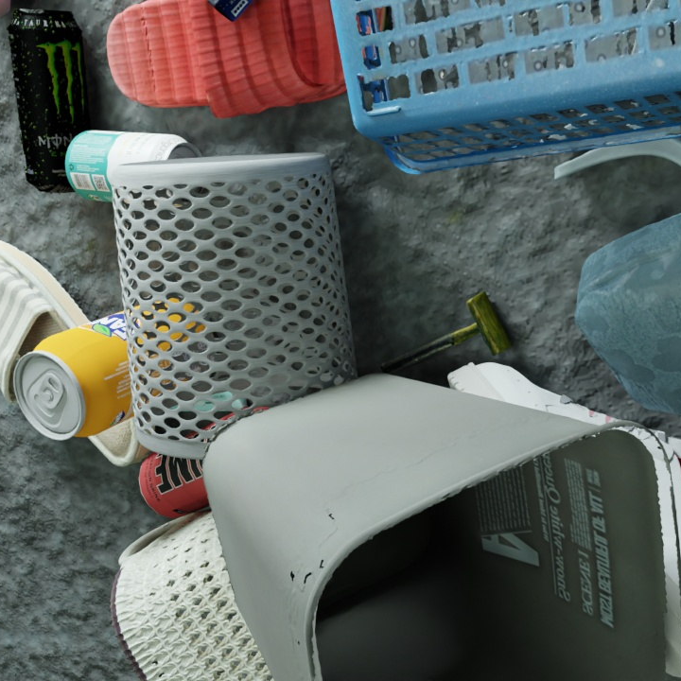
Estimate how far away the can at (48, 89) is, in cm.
68.6
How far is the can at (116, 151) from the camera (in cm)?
66.7
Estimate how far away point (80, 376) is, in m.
0.635
